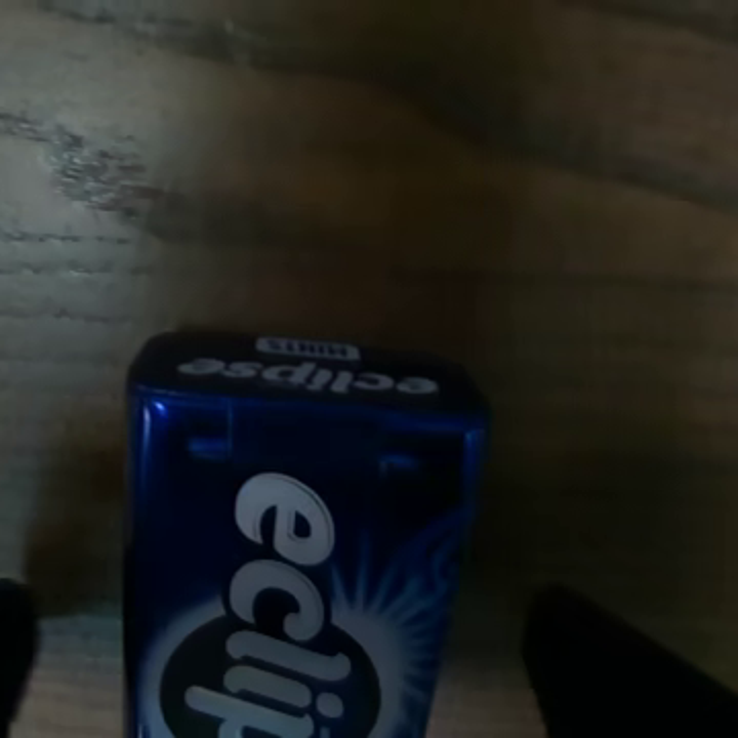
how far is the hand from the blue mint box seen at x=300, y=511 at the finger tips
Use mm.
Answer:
Around 32 millimetres to the blue mint box seen at x=300, y=511.
